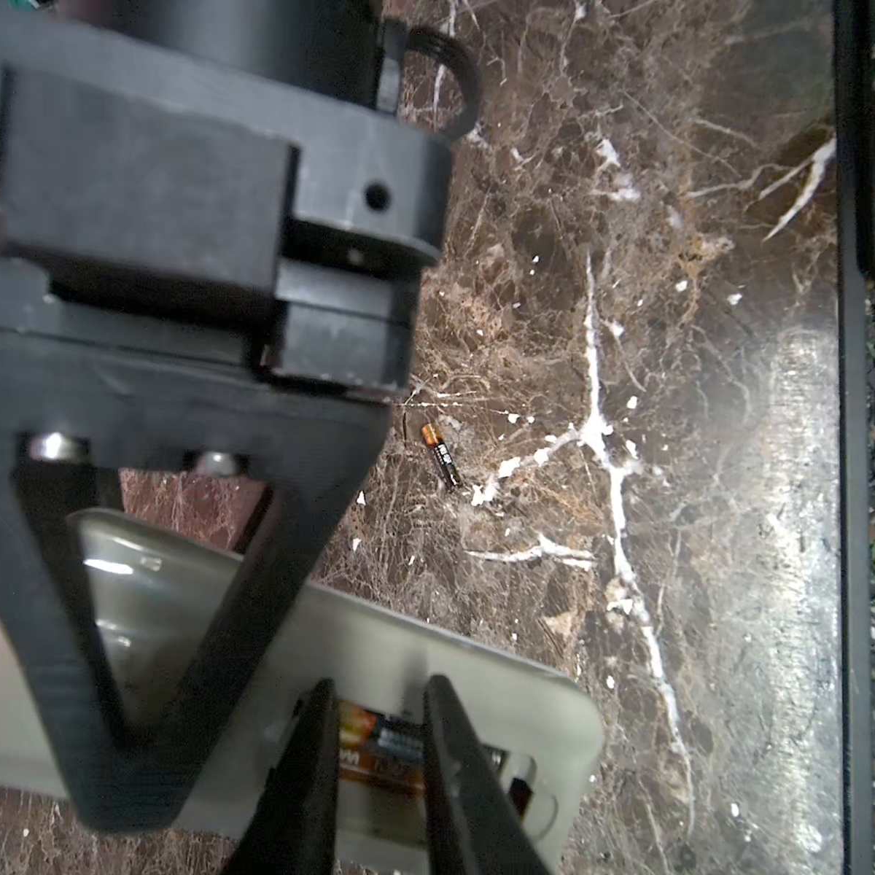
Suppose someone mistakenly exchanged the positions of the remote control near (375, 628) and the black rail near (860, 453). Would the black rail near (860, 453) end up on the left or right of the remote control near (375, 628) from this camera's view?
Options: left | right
left
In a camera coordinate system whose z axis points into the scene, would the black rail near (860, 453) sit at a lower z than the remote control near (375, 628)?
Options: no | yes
no
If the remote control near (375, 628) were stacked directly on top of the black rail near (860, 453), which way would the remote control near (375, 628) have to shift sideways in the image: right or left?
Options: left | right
right
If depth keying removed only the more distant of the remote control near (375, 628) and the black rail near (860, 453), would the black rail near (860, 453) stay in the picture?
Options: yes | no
no
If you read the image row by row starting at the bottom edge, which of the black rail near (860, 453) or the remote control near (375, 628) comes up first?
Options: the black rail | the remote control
the remote control
